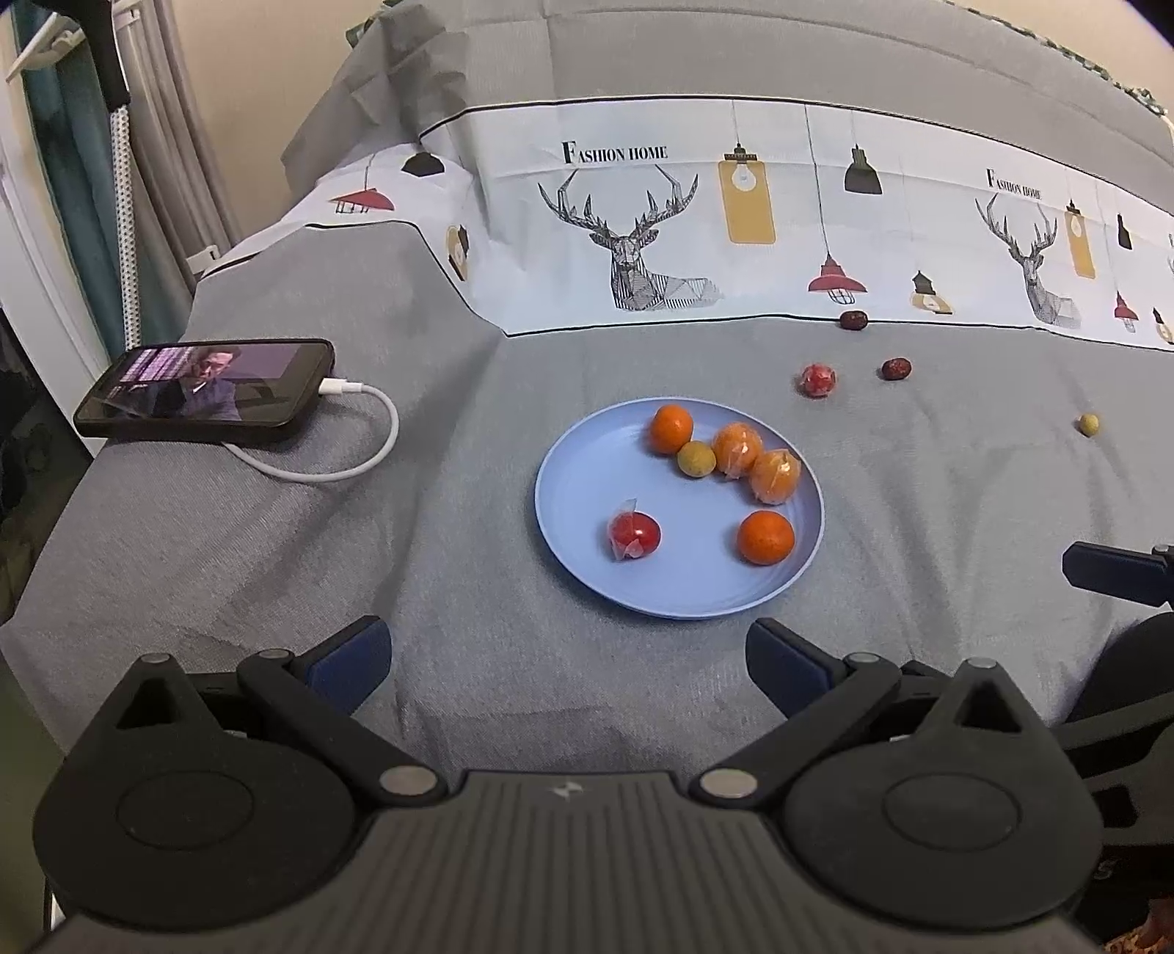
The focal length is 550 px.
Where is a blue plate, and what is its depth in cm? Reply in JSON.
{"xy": [587, 514], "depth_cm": 37.4}
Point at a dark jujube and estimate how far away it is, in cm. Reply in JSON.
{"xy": [894, 368], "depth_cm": 45.8}
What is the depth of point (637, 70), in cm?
50.9
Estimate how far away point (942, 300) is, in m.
0.554
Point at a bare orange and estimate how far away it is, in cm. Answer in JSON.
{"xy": [670, 428], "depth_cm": 39.9}
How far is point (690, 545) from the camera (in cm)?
35.6
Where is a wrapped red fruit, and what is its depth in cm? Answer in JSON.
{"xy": [632, 533], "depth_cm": 34.0}
